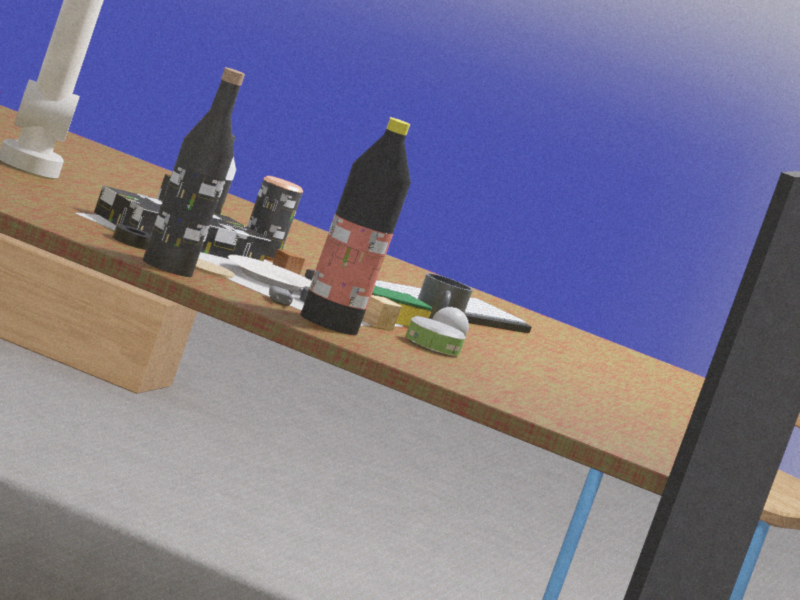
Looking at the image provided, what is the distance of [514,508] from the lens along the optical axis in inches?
280.38

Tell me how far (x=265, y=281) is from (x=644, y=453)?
669 millimetres

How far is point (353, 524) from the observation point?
636.0cm

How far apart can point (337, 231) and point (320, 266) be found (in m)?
0.058

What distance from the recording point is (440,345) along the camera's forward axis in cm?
450.6

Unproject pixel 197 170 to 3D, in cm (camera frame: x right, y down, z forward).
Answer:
(-28.8, -18.4, 436.5)

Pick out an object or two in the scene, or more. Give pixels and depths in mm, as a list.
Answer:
- bottle [360,234]: 4361 mm
- plug [280,296]: 4447 mm

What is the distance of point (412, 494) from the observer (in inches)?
270.57

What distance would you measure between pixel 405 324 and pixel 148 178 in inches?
32.79

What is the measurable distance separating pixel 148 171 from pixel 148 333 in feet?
4.948

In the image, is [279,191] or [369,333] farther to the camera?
[279,191]

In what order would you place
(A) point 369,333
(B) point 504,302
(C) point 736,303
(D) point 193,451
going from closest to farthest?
1. (C) point 736,303
2. (A) point 369,333
3. (B) point 504,302
4. (D) point 193,451

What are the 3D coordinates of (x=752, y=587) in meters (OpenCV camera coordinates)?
(0.826, 0.673, 7.183)

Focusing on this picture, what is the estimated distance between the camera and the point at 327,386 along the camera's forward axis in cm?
783.9

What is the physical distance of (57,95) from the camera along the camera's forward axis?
4864 mm

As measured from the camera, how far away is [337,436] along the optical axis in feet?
23.729

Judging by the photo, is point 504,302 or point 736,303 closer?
point 736,303

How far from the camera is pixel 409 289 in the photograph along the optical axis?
4949mm
